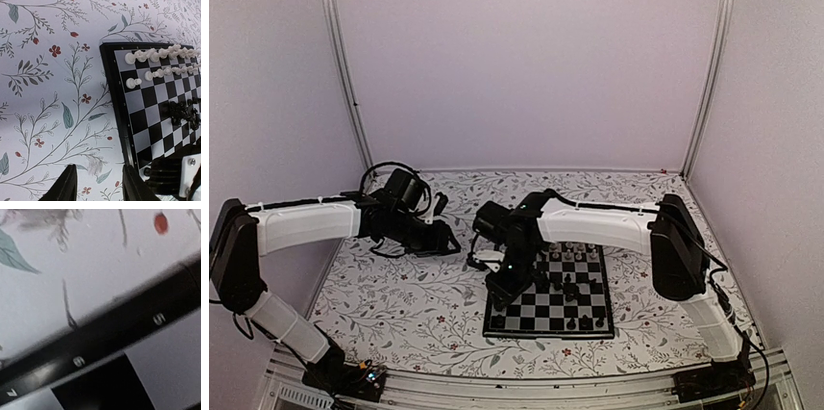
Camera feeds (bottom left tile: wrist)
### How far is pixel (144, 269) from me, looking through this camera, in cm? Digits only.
10.2

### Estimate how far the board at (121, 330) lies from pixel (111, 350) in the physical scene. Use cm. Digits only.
0.8

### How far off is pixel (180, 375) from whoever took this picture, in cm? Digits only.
9.2

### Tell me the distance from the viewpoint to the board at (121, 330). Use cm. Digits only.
9.0

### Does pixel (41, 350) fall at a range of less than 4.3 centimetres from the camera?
No.

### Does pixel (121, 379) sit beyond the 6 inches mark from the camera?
No.

